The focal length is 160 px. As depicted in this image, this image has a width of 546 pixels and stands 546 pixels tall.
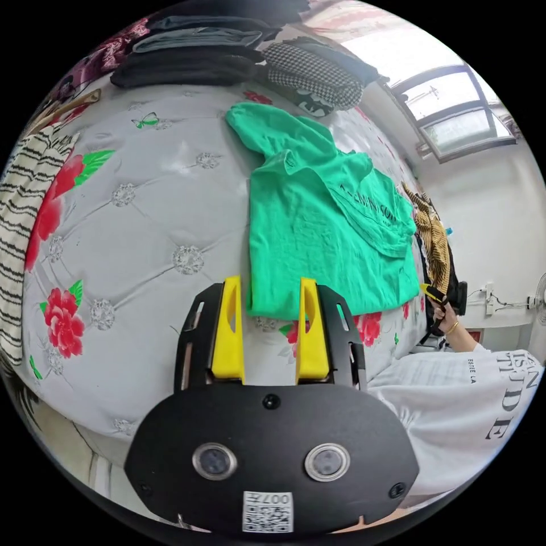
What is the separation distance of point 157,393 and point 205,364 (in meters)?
0.14

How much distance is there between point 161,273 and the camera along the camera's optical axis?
14.3 cm

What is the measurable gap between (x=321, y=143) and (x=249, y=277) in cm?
29.8

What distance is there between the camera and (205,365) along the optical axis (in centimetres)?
6.1

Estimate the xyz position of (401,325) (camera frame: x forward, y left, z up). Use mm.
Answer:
(396, -398, -152)

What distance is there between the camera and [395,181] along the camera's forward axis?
627mm

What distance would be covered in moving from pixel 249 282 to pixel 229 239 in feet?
0.19

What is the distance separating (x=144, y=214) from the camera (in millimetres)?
136

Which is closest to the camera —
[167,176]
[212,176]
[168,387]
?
[168,387]

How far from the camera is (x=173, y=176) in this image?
15.4 cm

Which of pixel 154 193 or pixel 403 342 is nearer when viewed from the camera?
pixel 154 193

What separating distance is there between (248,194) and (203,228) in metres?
0.08

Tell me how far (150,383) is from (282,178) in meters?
0.32

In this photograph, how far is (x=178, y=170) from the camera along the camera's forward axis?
0.515 feet

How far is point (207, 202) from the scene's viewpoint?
175 mm

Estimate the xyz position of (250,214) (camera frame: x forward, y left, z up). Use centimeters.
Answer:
(19.8, 3.2, 8.2)

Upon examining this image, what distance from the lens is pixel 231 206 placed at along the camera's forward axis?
188mm

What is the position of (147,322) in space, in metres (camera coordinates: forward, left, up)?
(0.129, 0.131, -0.046)

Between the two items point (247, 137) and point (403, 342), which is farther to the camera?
point (403, 342)

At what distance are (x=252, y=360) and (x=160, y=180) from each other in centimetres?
24.9

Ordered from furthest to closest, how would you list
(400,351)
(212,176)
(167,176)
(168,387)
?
1. (400,351)
2. (212,176)
3. (167,176)
4. (168,387)

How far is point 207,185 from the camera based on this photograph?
175 millimetres

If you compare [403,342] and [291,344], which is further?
[403,342]
